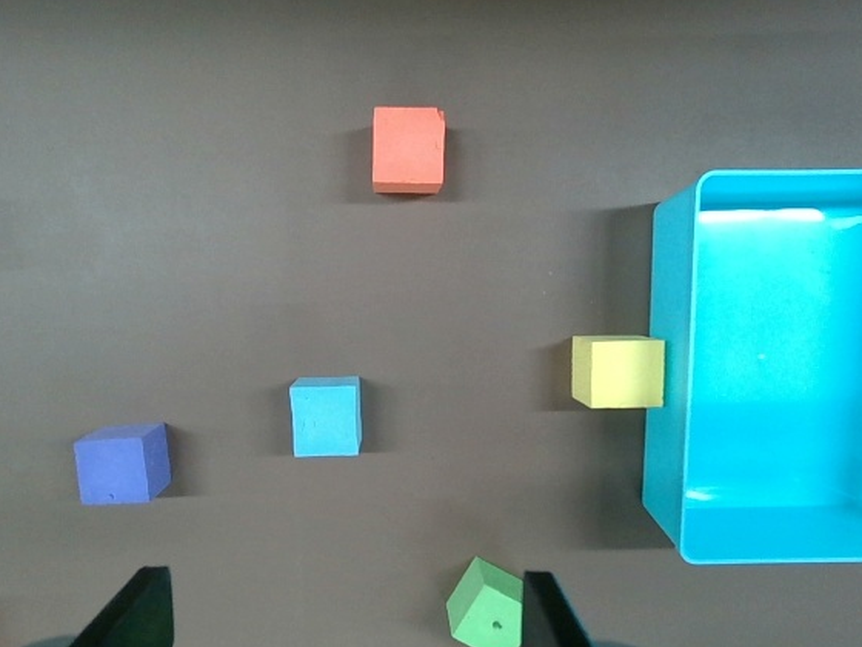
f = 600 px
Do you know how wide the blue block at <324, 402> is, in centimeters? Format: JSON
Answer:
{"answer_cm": 6.1}
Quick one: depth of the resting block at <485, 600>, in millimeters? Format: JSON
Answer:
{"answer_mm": 547}
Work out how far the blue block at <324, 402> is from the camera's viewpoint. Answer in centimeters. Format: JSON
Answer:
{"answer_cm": 52.4}
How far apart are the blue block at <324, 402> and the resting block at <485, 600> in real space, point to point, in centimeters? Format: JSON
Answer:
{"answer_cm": 23.5}
